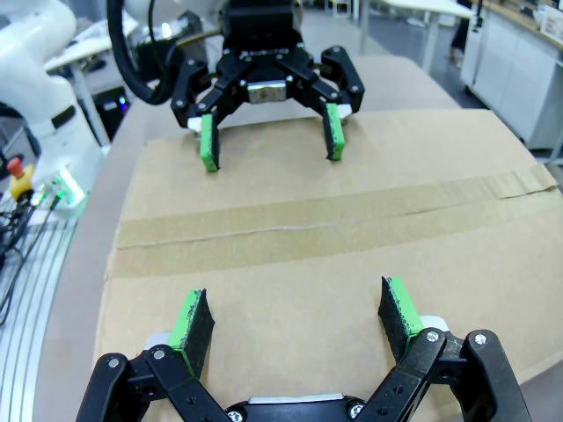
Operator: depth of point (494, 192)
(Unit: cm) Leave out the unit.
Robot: 20.3
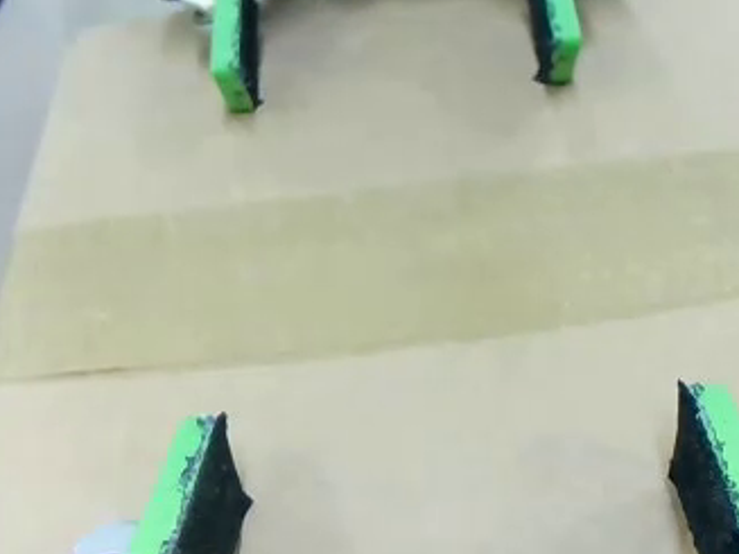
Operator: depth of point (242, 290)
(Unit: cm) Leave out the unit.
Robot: 19.3
